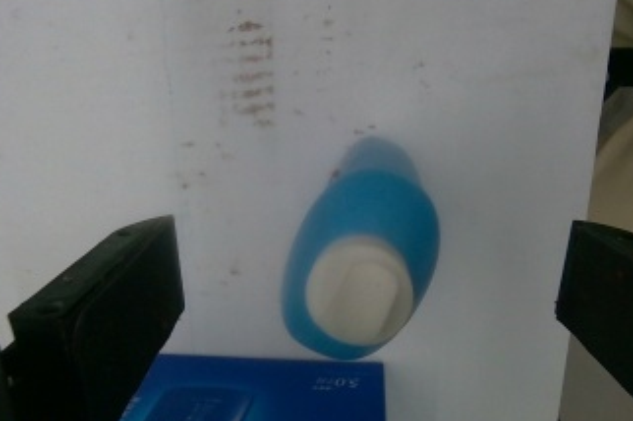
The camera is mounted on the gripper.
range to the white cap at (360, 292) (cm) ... 13.9
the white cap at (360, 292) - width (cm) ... 3.5
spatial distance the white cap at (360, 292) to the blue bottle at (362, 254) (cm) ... 1.3
